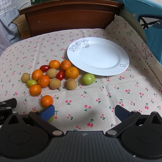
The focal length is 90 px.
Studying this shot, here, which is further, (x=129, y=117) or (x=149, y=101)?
(x=149, y=101)

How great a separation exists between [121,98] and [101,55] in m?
0.16

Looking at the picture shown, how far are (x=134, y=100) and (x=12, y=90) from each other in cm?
34.5

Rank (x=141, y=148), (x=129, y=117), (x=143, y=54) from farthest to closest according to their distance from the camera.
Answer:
(x=143, y=54), (x=129, y=117), (x=141, y=148)

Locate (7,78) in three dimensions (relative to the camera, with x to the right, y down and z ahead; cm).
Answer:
(-25.6, -1.1, 24.9)

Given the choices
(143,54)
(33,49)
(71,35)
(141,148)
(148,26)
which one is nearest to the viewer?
(141,148)

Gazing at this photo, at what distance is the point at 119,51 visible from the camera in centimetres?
30.2

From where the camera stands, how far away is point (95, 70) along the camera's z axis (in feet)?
0.81

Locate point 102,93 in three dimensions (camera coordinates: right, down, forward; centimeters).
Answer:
(5.3, 3.0, 22.0)

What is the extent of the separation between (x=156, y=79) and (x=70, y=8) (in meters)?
0.44

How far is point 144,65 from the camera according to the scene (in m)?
0.25

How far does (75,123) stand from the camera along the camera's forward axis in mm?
179

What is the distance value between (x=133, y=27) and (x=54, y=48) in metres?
0.31

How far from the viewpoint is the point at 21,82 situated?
0.24 meters

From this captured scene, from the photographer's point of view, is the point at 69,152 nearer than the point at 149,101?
Yes

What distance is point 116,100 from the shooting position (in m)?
0.21

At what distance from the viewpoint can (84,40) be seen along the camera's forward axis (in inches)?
13.17

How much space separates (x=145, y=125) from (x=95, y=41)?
0.34 meters

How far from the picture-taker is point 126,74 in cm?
25.4

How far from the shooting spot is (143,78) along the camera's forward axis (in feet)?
0.80

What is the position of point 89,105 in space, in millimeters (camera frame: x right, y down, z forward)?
(18, 54, 203)

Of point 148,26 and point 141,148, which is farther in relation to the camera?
point 148,26

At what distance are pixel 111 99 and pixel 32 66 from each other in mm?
260
